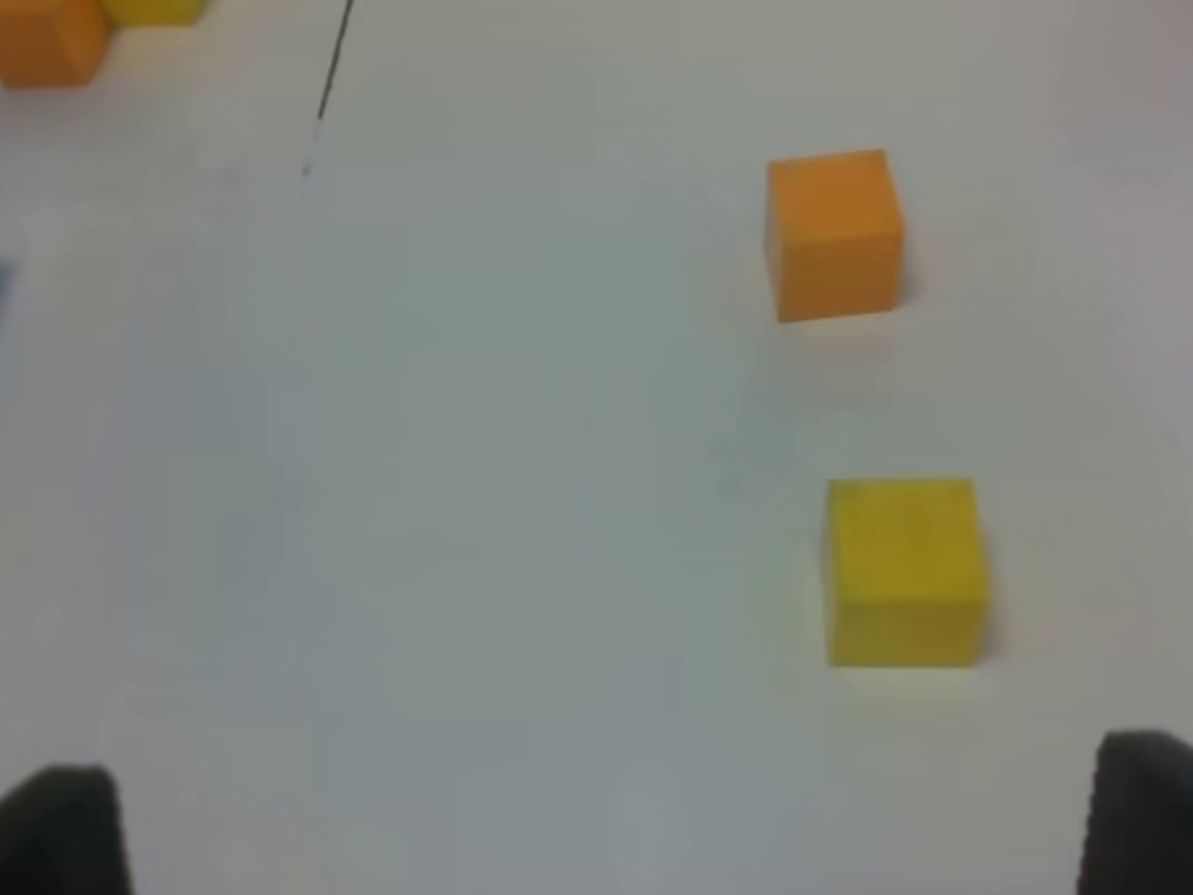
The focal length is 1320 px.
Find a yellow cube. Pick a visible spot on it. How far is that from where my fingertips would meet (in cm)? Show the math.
Where the fingertips would meet: pixel (576, 811), depth: about 12.0 cm
Yellow cube: pixel (904, 545), depth: about 34.7 cm
Forward = object depth - fingertip depth = 34.7 - 12.0 = 22.7 cm
Right of the fingertips: about 9.0 cm
Down from the fingertips: about -1.3 cm
Total distance = sqrt(forward^2 + right^2 + down^2) = sqrt(22.7^2 + 9.0^2 + (-1.3)^2) = 24.5 cm
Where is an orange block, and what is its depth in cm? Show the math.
Pixel: (837, 234)
Edges: (826, 158), (844, 313)
Span in pixels = sqrt((844 - 826)^2 + (313 - 158)^2) = 156 px
True span: about 5.1 cm
Depth = focal length * true span / span in pixels = 1320 * 5.1 / 156 = 43.2 cm
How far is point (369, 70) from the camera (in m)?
0.544
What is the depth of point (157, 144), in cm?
51.9
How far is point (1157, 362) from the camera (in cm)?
42.5
